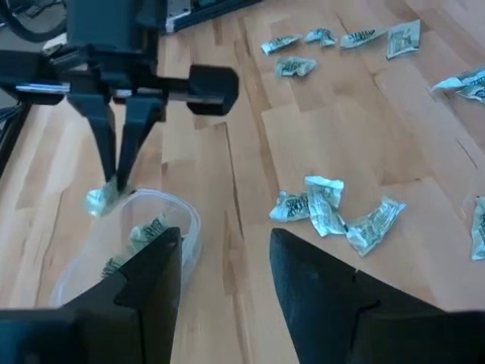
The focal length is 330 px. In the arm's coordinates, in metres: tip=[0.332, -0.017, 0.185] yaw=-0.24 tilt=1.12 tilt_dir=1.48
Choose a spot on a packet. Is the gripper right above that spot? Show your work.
Packet: pixel (101, 199)
Going straight down, the gripper lands: below the picture
Gap right in the picture ~ -0.107 m
Gap up in the picture ~ 0.099 m
Picture right, in the arm's axes = (cos(yaw), sin(yaw)) = (cos(-0.24), sin(-0.24)) = (0.971, -0.238)
Picture up, in the arm's axes = (-sin(yaw), cos(yaw)) = (0.238, 0.971)
Move = gap right * picture right + gap up * picture up = -0.107 * (0.971, -0.238) + 0.099 * (0.238, 0.971) = (-0.080, 0.122) m
Target = tip + move = (0.332, -0.017) + (-0.080, 0.122) = (0.252, 0.105) m
Length of the move = sqrt((-0.080)**2 + 0.122**2) = 0.146 m
Lined up (within 0.02 m)? 0.146 >= 0.02, so no
